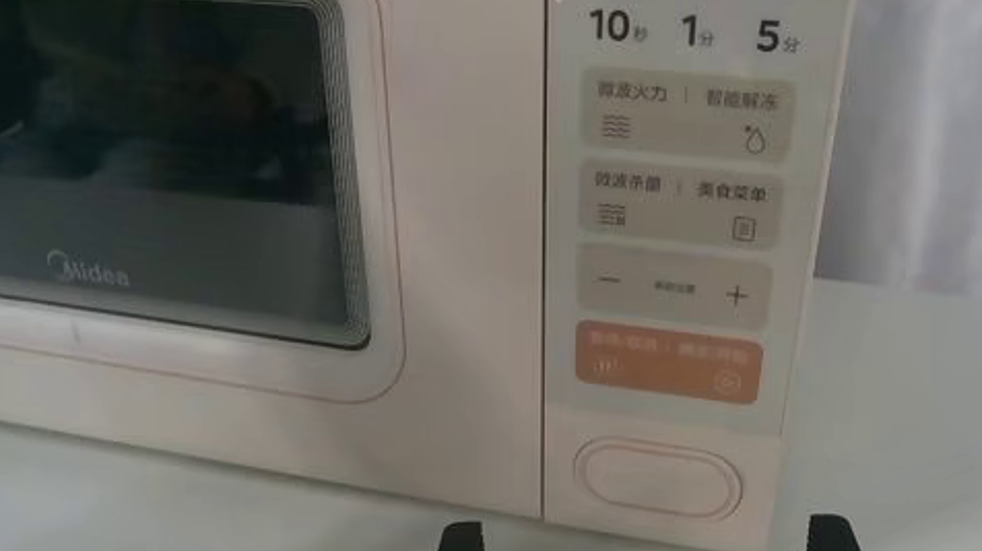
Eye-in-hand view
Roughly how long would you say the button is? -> 2.3 inches.
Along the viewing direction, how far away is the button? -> 11.0 inches.
